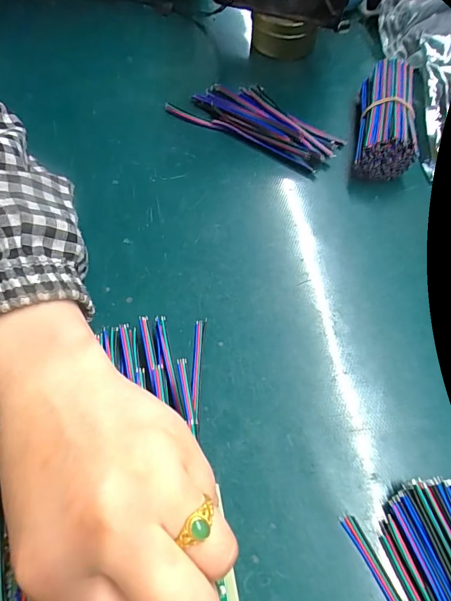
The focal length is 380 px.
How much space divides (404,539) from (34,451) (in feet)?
0.577

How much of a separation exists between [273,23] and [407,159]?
17.9 cm

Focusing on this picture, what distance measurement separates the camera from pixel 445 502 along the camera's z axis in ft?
0.606

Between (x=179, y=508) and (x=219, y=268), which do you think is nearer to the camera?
(x=179, y=508)

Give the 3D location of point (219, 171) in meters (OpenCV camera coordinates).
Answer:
(-0.005, -0.102, 0.299)

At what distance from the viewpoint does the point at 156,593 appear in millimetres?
119

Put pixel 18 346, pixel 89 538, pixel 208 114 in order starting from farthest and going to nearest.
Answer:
pixel 208 114 > pixel 18 346 > pixel 89 538

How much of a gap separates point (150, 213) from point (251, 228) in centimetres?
7.5

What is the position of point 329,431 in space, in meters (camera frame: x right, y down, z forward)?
(0.058, 0.073, 0.213)

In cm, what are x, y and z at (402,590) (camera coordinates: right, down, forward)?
(8.4, 13.8, 18.0)

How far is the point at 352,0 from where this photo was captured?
0.370 metres

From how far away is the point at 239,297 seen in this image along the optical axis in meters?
0.248

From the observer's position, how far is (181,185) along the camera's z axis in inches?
11.54

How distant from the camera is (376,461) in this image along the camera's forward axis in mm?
206

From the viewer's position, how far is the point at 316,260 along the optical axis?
10.29 inches

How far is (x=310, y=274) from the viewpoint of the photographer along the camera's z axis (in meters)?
0.257

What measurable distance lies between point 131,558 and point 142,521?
0.010 m

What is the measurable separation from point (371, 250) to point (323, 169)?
81 millimetres

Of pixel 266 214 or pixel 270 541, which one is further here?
pixel 266 214

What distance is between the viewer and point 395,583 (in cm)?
18.1

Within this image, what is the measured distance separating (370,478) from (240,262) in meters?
0.150

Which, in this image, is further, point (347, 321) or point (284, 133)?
point (284, 133)

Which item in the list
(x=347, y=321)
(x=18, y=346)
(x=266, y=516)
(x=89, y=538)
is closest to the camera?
(x=89, y=538)
